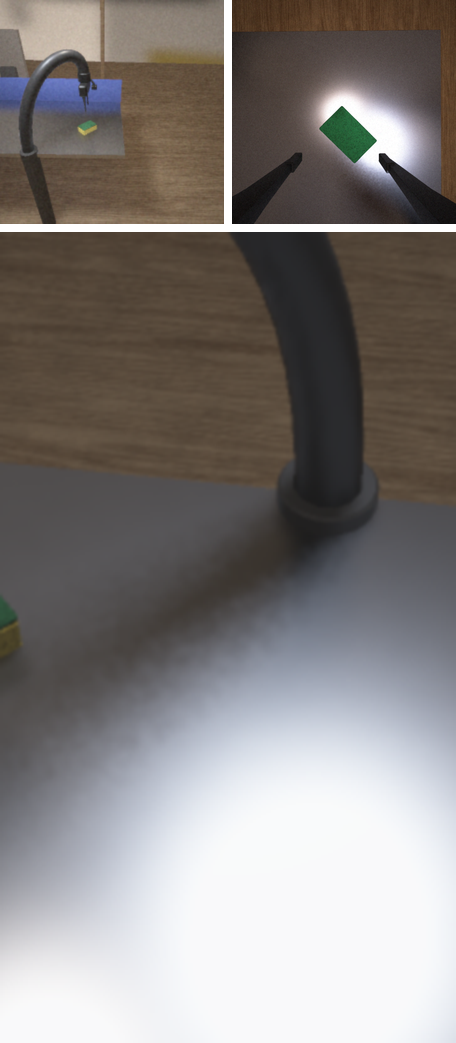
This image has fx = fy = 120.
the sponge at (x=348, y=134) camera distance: 242 millimetres
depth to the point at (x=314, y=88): 278 millimetres
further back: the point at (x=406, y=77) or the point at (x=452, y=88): The point at (x=452, y=88)
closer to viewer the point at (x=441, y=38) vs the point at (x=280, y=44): The point at (x=280, y=44)
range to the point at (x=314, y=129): 280 millimetres
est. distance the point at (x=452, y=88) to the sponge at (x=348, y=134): 1198 millimetres
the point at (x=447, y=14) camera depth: 994 millimetres
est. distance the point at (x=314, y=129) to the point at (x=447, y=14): 1427 millimetres
